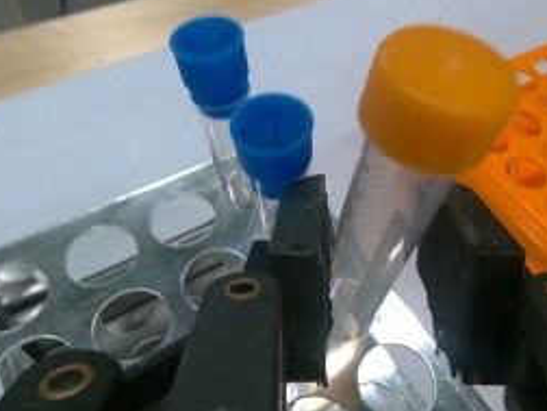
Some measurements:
What's the end-to-end length of the blue cap at (272, 120) (centimetres)? Just the number.

1.8

depth from camera for the blue cap at (272, 120)
Give it in centimetres. Just the number.

8.3

Ignore everything else; how wide is the blue cap at (272, 120) (centimetres)? Just the number.

1.2

What is the Euclidean distance between the blue cap at (272, 120) and the orange-capped tube at (439, 96) (centimetres)? Just the number.

3.5

